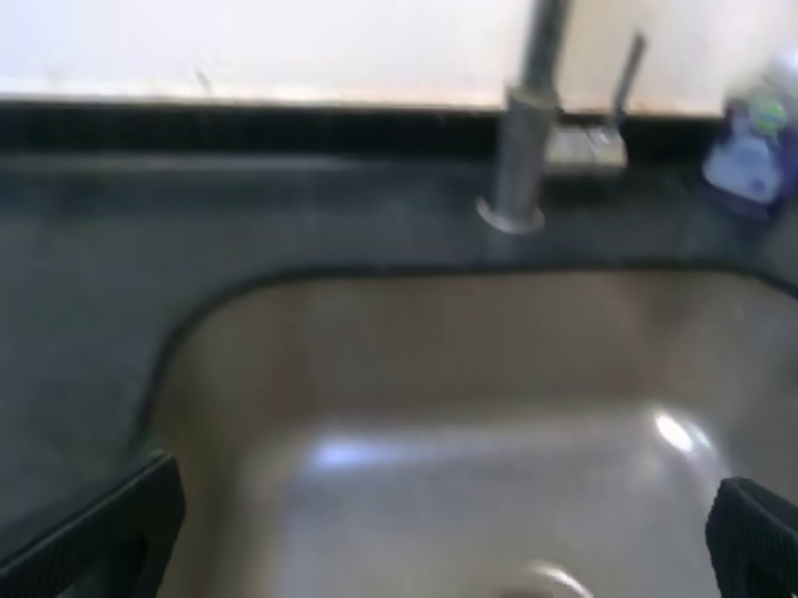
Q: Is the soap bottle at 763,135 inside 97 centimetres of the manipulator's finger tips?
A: Yes
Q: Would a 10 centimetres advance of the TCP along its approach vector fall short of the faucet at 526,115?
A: Yes
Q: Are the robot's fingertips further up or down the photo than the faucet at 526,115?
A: Down
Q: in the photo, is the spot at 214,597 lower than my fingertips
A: Yes
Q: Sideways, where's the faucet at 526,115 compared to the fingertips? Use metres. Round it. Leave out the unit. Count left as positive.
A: -0.05
